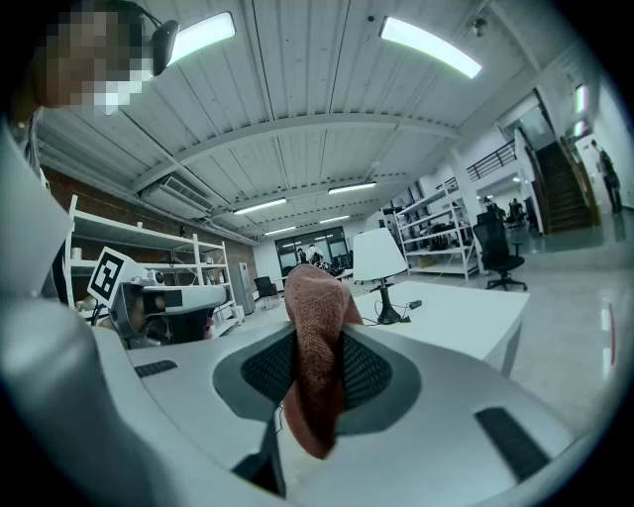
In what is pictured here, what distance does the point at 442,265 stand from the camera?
312.5cm

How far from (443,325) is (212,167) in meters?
3.182

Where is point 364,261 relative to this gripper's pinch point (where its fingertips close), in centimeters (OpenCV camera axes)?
(17.4, -1.1, 43.5)

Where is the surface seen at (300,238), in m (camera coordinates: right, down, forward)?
(-0.665, -0.453, 5.378)

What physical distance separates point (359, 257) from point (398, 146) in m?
3.168

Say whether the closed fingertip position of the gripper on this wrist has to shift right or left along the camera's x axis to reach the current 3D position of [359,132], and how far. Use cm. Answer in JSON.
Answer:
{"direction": "right", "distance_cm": 65.3}

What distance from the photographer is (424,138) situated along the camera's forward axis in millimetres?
2164

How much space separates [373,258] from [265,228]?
5078mm

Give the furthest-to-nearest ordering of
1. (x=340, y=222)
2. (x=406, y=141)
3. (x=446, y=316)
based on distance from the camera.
(x=340, y=222)
(x=406, y=141)
(x=446, y=316)

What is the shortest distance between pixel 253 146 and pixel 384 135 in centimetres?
218.9

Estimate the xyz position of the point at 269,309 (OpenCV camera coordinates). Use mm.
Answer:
(-1434, 1724, 4096)

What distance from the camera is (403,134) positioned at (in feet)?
6.810

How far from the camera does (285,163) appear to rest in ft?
8.190

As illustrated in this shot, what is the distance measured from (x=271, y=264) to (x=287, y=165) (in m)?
3.634

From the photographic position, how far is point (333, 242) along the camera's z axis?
5389 millimetres

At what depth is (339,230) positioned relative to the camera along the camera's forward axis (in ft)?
17.814

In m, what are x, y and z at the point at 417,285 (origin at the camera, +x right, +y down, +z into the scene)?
(0.645, 0.230, 0.864)

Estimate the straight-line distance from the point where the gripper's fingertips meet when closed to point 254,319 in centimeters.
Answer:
405.3

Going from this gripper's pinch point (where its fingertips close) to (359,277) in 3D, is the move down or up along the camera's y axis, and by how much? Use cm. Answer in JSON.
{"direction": "down", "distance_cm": 5.0}

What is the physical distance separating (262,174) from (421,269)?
4.326 m

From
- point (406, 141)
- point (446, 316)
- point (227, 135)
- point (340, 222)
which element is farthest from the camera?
point (340, 222)

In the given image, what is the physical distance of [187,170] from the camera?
178.3cm

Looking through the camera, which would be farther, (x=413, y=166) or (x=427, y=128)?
(x=413, y=166)

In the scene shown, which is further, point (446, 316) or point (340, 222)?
point (340, 222)

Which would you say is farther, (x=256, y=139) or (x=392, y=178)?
(x=392, y=178)

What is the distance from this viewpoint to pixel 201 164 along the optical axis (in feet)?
6.022

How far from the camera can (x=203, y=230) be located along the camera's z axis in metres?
3.484
